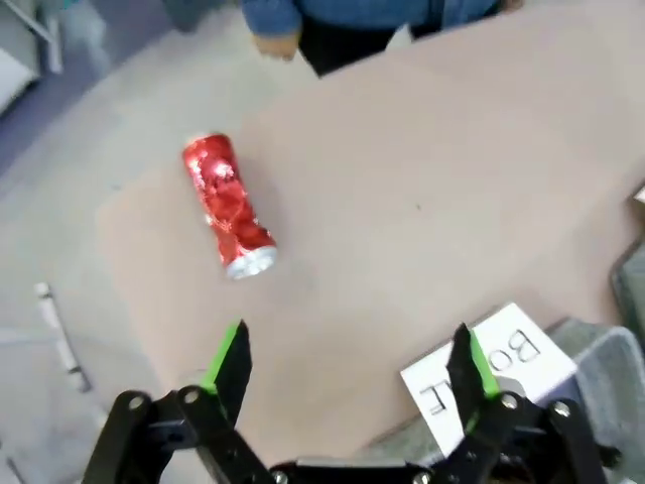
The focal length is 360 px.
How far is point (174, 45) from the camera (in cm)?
122.0
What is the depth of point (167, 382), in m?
0.332
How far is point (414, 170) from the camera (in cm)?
36.4
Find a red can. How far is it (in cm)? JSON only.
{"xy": [226, 217], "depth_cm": 30.5}
